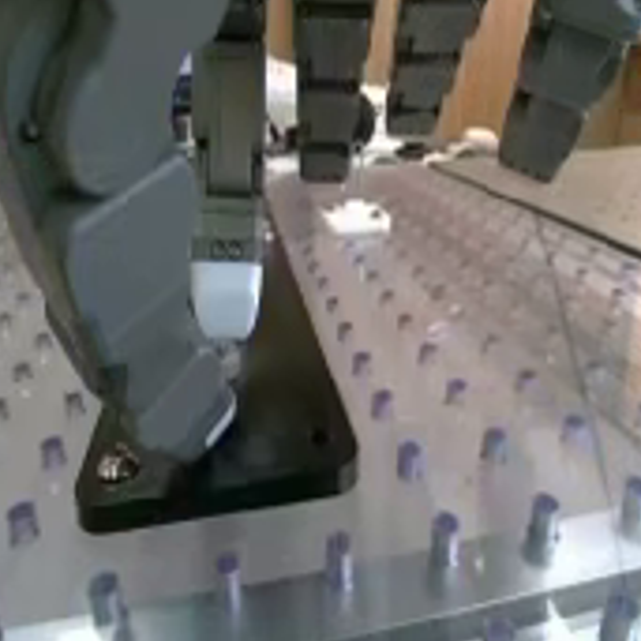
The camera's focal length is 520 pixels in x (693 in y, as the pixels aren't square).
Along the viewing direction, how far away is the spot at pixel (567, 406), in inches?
6.2 inches from the camera.
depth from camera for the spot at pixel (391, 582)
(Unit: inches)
Estimated at 4.2 inches.
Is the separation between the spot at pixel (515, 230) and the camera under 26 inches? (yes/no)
Yes.
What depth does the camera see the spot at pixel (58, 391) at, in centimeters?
It's about 17.6 centimeters away.
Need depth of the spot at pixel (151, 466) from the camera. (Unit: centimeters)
Around 12.7 centimeters.
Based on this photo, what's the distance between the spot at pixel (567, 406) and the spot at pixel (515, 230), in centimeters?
About 18.1 centimeters apart.
